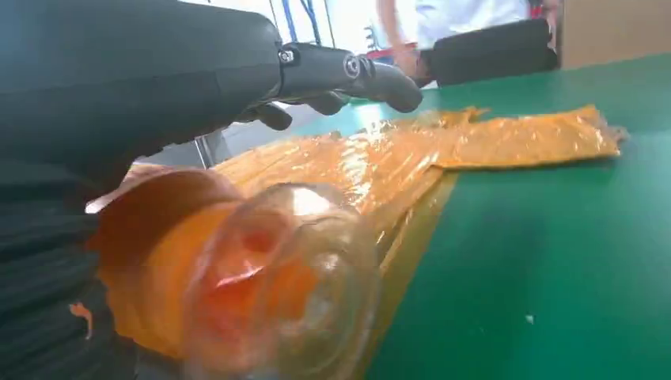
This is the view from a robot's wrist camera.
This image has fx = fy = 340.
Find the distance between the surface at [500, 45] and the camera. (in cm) Roughly 66.2 centimeters.
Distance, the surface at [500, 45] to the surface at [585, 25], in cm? Roughly 13.6 centimeters.
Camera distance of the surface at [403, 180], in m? Roughly 0.291 meters.
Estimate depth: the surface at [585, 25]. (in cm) Roughly 58.2 centimeters.
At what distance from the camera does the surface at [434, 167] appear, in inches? Roughly 12.0 inches.
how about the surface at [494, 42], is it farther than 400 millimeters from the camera Yes.
